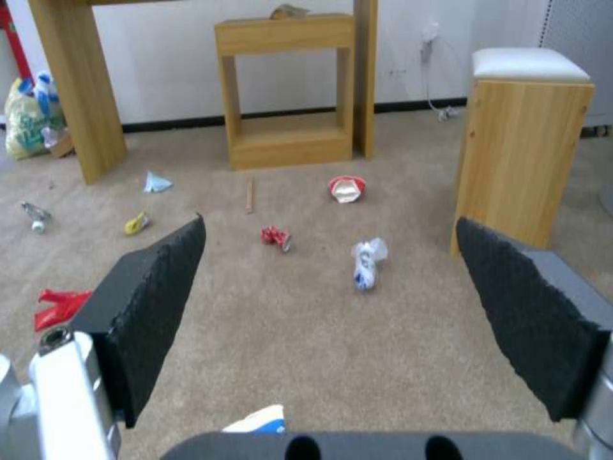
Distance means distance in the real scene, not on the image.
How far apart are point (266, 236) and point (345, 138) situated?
0.625m

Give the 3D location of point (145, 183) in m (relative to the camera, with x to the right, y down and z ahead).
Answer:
(-0.745, -0.161, 1.422)

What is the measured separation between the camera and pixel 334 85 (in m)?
1.953

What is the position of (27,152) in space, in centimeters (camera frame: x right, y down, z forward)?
(-157.3, -32.5, 172.1)

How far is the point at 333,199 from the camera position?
48.16 inches

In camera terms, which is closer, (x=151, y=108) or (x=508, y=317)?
(x=508, y=317)

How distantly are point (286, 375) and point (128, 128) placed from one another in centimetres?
186.4

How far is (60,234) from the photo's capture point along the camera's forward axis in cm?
113.3

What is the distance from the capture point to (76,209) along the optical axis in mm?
1267

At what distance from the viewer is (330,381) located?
65.6 cm

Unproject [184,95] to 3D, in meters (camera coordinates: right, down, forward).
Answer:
(-0.772, -0.637, 1.946)

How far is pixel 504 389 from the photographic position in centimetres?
62.2

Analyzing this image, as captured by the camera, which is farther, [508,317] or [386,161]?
[386,161]

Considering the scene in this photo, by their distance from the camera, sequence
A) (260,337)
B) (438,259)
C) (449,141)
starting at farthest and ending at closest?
(449,141), (438,259), (260,337)

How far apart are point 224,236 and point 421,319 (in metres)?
0.668

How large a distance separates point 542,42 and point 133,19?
212.8 centimetres

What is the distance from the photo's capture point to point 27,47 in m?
1.798

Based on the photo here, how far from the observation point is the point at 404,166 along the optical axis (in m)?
1.411

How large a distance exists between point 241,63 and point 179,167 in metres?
0.680

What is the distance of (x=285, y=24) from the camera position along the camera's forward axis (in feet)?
4.175

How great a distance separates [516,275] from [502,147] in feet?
2.704

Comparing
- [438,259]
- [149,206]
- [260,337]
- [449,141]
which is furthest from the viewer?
[449,141]

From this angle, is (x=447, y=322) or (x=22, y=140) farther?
(x=22, y=140)
